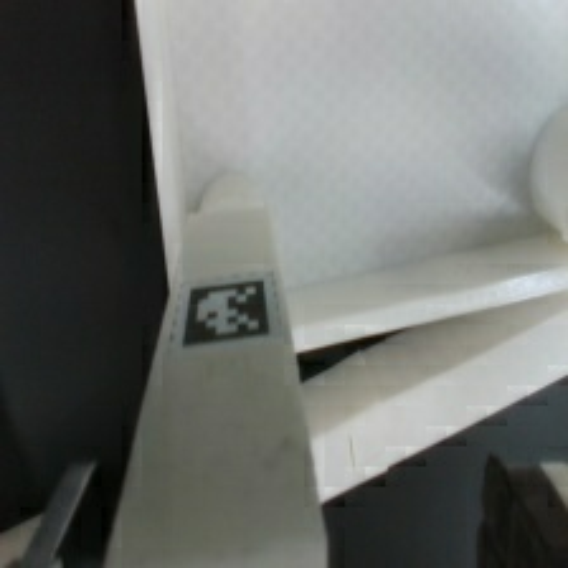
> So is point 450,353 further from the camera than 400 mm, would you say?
no
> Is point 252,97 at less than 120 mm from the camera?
no
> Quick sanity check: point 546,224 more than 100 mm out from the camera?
yes
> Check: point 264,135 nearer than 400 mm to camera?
yes
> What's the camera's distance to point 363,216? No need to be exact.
~193 mm
